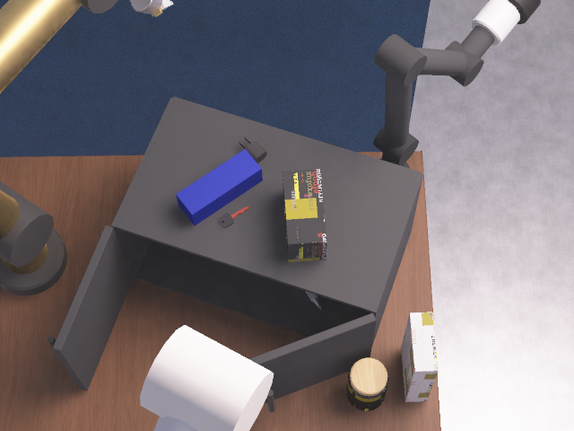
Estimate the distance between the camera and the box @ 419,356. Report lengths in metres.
1.7 m
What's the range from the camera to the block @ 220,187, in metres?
1.8 m
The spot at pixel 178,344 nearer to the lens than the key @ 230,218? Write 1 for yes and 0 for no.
1
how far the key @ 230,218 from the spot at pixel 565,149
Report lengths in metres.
1.6 m
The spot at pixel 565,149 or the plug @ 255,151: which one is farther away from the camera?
the spot at pixel 565,149
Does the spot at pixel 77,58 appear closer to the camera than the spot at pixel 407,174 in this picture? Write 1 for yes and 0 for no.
0
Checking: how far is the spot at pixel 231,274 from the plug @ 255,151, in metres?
0.3 m
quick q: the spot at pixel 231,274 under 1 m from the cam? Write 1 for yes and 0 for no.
0
